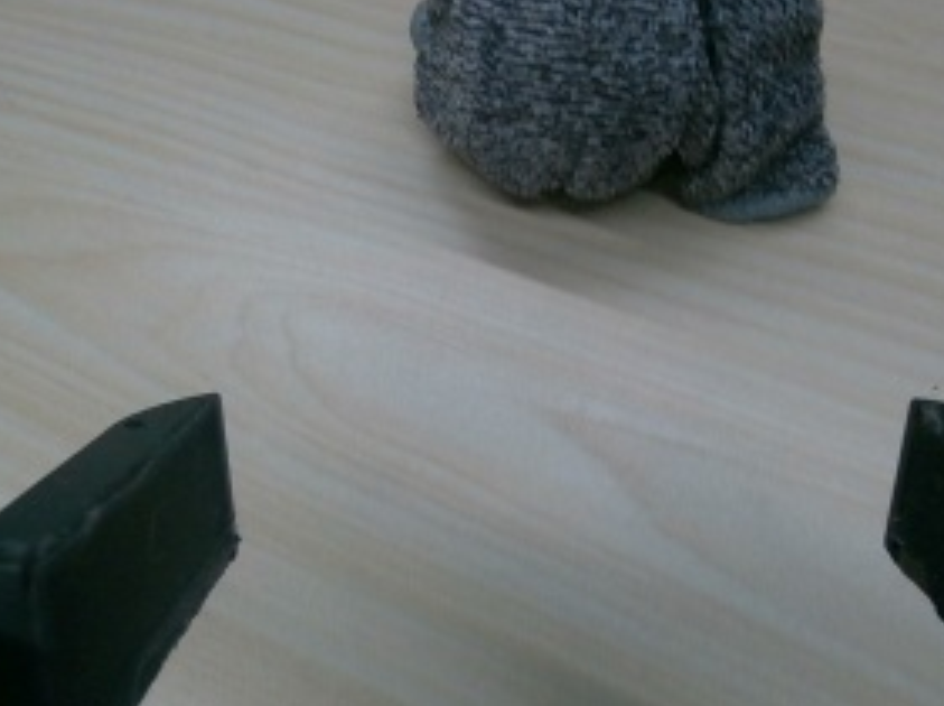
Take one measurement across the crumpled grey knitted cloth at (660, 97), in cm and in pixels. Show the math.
Physical size ≈ 10.2 cm
Endpoints: (414, 97), (824, 97)
Size in pixels = 824 − 414 = 410 px
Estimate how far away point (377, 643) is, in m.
0.147
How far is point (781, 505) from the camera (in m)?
0.160
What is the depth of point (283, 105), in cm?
22.3
